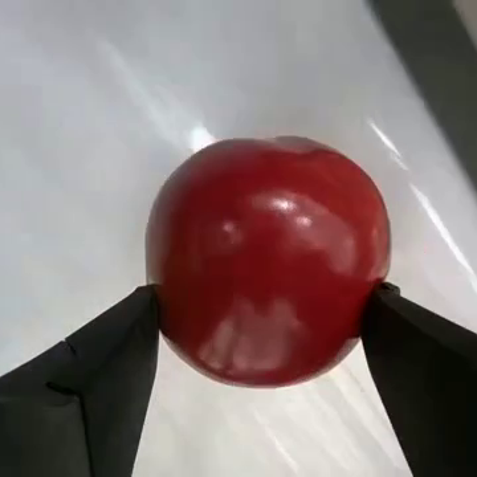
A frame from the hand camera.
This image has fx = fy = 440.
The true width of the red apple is 0.06 metres.
